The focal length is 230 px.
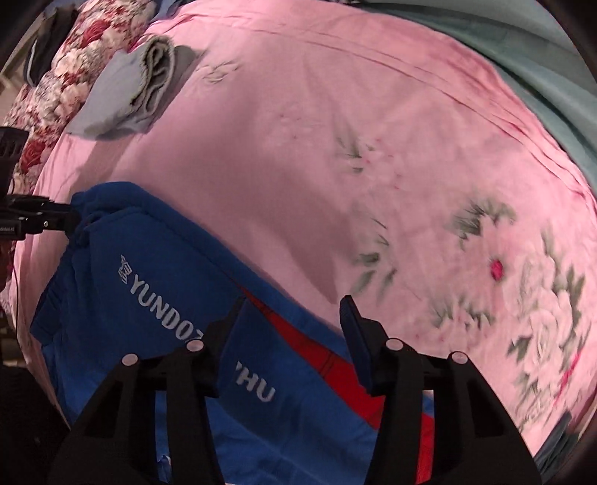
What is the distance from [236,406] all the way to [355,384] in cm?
6.9

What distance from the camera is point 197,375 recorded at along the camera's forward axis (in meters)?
0.062

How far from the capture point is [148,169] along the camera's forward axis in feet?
0.573

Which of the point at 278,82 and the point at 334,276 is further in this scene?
the point at 278,82

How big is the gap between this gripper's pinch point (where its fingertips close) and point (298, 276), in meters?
0.021

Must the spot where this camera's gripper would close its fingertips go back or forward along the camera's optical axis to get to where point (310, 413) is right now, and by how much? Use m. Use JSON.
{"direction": "back", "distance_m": 0.023}

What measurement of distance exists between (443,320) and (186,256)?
6.74 inches

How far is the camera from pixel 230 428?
0.319 feet

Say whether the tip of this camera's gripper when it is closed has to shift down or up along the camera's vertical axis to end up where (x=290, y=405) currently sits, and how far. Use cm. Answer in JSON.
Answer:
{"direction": "down", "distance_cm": 5.5}

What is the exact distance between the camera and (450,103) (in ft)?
0.459

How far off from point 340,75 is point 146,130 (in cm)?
19.9

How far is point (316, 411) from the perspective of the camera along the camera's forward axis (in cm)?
10.7

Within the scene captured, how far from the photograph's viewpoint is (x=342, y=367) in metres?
0.117

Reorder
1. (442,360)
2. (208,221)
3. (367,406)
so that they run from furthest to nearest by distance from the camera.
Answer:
(208,221)
(367,406)
(442,360)

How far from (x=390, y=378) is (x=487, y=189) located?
160mm

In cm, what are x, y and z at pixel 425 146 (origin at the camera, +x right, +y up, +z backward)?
(9.7, 7.3, -14.1)

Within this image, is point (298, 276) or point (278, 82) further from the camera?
point (278, 82)

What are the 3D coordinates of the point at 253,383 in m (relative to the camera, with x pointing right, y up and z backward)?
(-0.023, -0.077, -0.110)

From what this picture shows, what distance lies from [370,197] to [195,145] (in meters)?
0.147

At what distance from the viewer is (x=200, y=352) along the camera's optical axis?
69 millimetres

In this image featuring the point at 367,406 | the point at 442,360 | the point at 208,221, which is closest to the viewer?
the point at 442,360

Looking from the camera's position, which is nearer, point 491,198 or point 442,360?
point 442,360

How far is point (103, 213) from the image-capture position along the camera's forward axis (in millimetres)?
141

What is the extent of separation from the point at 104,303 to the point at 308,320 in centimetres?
14.2

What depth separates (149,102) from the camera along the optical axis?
0.536ft

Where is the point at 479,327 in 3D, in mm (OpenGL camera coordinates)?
(130, -59, -116)

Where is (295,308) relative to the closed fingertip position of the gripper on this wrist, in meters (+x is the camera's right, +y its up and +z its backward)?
(-0.001, -0.001, -0.001)
